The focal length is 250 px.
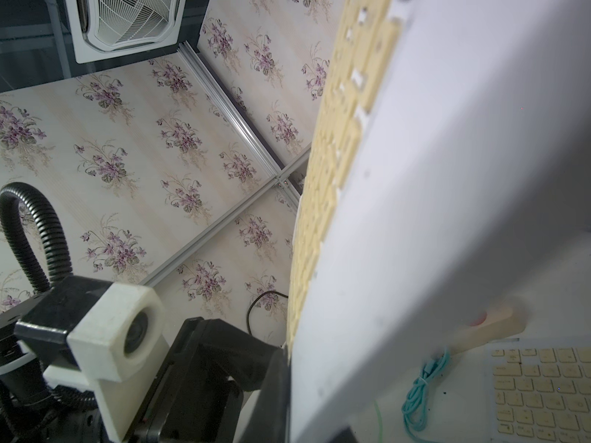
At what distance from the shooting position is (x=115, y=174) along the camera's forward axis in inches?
26.85

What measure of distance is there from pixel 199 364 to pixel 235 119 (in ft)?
2.94

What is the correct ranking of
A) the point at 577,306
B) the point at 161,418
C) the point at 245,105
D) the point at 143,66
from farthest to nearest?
the point at 245,105 → the point at 143,66 → the point at 577,306 → the point at 161,418

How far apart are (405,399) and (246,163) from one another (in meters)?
0.80

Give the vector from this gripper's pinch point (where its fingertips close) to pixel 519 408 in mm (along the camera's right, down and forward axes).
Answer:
(256, 149, 193)

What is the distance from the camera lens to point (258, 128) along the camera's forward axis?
99.3 cm

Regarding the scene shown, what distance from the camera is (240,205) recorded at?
84.4 cm

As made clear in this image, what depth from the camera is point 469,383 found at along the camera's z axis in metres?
0.34

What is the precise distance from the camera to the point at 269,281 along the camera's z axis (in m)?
0.87

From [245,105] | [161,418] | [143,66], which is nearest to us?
[161,418]

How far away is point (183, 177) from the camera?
78.8 centimetres

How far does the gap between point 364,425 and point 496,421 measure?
0.18 metres

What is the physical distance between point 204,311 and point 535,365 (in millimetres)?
699

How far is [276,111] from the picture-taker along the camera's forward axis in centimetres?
90.2

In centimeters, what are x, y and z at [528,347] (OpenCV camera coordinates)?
(30.3, 15.4, 33.0)

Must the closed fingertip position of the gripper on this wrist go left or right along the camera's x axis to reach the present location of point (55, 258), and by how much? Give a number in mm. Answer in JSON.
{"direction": "left", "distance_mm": 146}

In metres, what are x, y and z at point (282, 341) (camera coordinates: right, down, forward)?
(-0.046, 0.374, 0.832)

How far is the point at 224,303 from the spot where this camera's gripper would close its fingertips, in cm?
72.1

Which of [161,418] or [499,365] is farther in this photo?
[499,365]

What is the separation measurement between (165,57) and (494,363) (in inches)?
45.35

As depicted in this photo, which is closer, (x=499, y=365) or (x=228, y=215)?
(x=499, y=365)

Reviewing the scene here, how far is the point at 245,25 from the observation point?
79.6 centimetres

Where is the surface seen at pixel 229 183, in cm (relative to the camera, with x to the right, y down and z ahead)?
(-23.3, -12.5, 87.4)

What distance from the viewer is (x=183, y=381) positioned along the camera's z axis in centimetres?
16.1

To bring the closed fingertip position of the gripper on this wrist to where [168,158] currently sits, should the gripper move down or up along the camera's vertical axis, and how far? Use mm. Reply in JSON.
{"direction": "up", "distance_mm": 238}

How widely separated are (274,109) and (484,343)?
84.0cm

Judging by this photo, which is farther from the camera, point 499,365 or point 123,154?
point 123,154
